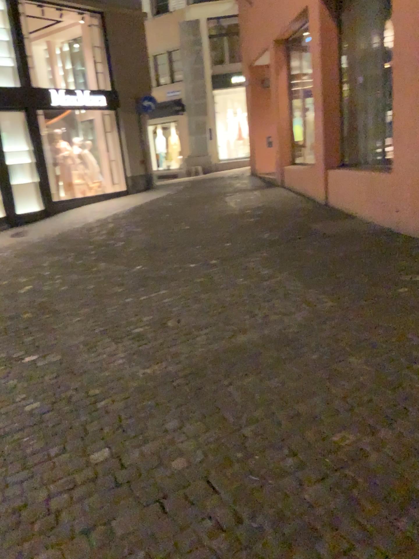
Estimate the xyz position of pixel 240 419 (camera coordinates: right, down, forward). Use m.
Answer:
(0.16, 0.74, 2.36)

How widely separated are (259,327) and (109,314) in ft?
5.24

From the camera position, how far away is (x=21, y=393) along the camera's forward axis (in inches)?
122

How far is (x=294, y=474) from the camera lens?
1909 mm

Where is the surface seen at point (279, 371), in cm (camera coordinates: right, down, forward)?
(42, 58, 276)

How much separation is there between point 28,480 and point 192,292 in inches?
100

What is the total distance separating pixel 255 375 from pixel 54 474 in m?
1.20

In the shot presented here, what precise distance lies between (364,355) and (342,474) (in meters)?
1.02

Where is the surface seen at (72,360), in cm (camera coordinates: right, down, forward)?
(-102, 65, 349)

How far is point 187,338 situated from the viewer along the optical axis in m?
3.47

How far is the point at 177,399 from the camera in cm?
265

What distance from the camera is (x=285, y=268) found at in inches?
186

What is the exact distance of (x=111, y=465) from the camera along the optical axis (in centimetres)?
218

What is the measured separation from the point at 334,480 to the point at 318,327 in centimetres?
151

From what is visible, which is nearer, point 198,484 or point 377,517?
point 377,517

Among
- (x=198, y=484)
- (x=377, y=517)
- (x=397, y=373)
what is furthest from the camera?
(x=397, y=373)

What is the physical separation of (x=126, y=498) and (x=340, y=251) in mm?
3702

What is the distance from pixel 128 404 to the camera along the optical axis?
2699mm

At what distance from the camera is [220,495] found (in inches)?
73.5

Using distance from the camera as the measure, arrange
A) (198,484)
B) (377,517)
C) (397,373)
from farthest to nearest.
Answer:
(397,373) → (198,484) → (377,517)

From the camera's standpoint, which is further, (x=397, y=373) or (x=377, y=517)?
(x=397, y=373)

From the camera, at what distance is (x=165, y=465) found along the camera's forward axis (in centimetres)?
211
